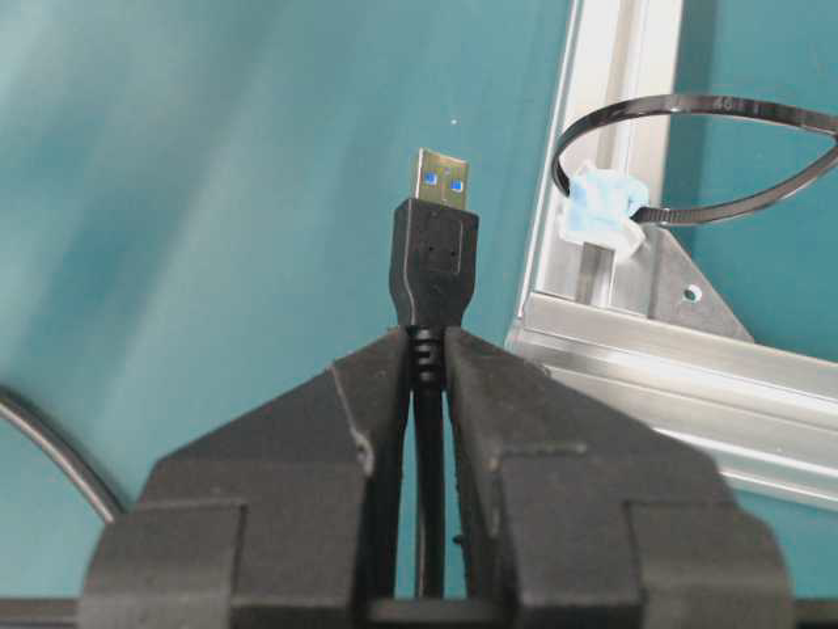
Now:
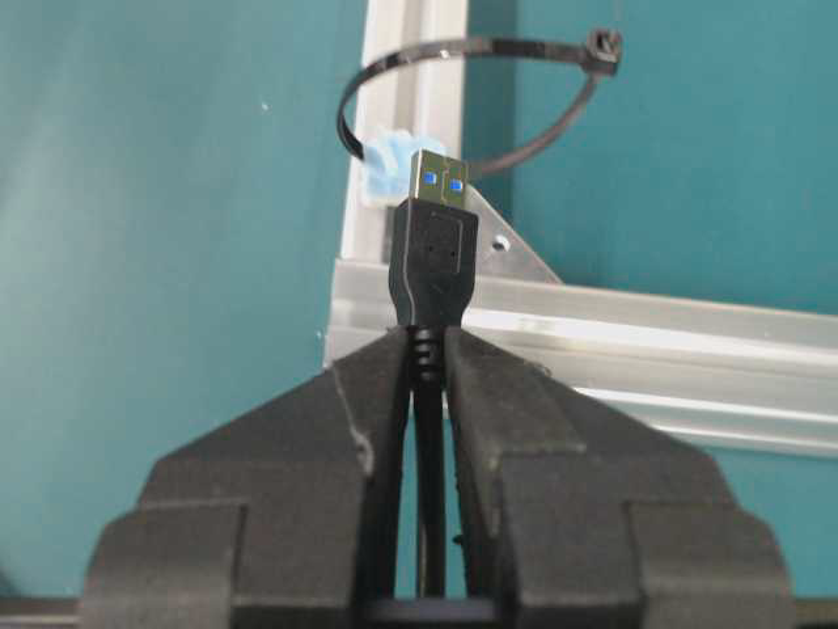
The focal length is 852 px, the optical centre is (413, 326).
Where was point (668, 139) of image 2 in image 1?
out of view
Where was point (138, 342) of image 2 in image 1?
[319, 348]
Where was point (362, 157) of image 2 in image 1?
[567, 192]
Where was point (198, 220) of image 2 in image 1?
[383, 231]
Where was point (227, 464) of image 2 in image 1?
on the gripper
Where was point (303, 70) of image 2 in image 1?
[493, 88]
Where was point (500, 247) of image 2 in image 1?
[692, 296]
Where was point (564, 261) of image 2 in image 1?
[744, 313]
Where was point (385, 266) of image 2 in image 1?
[580, 305]
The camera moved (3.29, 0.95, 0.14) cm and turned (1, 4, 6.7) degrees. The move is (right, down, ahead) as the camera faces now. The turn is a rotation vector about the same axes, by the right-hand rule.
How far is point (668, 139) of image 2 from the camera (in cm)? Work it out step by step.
In image 1: out of view, so can't triangulate
Depth by eye ≈ 27.3 cm
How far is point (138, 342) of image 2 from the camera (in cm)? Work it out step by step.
In image 1: (319, 348)
Lens distortion: small
Without the rotation = (319, 348) rotated by (-1, -4, -6.7) degrees = (262, 378)
Shift in x = 262 - 138 = 124 px
Pixels from centre = 262 - 413 = -151 px
Depth = (focal length × move right - pixels from centre × move ahead) / shift = (852 × 3.29 - (-151) × 0.14) / 124 = (2803.08 - (-21.14)) / 124 = 2824.22 / 124 = 22.8 cm
